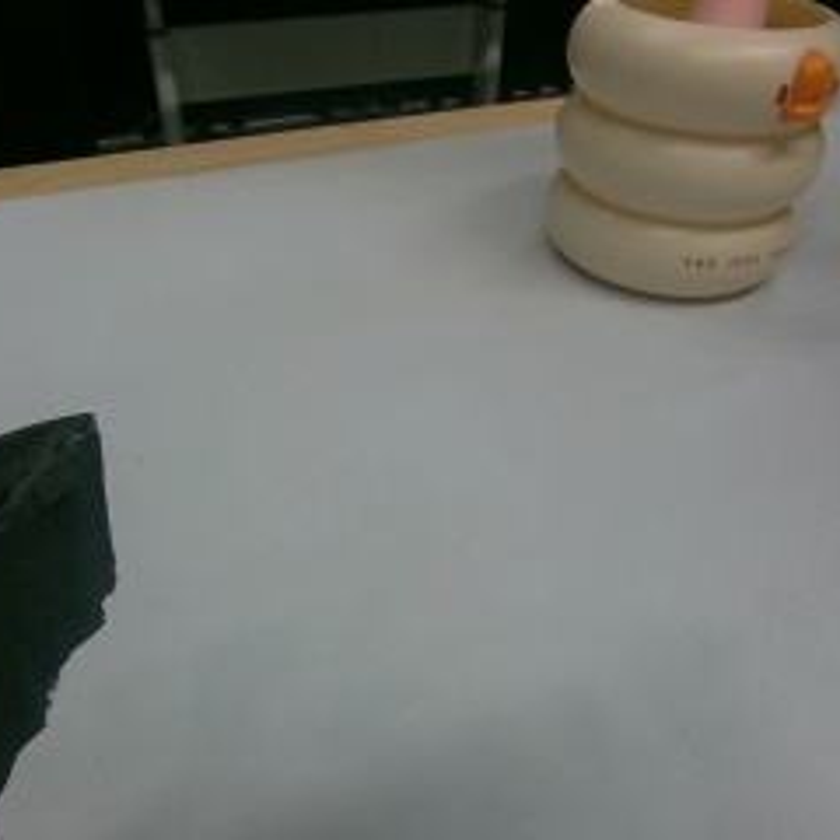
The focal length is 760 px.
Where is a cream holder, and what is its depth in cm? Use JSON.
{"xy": [701, 99], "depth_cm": 25.3}
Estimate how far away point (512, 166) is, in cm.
40.9
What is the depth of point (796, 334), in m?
0.29
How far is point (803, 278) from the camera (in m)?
0.32
